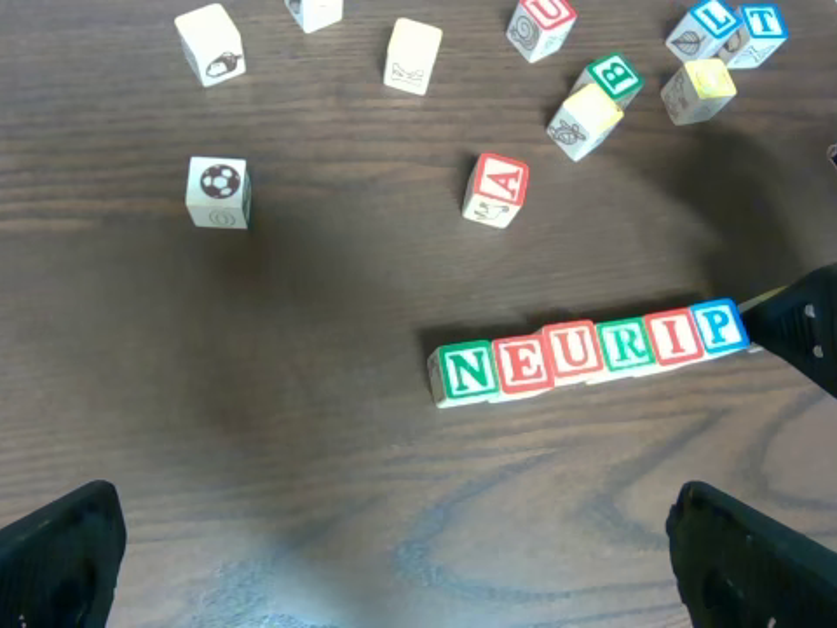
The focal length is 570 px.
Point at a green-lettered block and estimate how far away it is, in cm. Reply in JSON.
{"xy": [462, 365], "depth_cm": 29.7}
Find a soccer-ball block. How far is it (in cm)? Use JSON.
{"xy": [218, 189], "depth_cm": 30.8}
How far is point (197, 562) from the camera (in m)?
0.282
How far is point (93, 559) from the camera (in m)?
0.089
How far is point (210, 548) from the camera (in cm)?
28.4
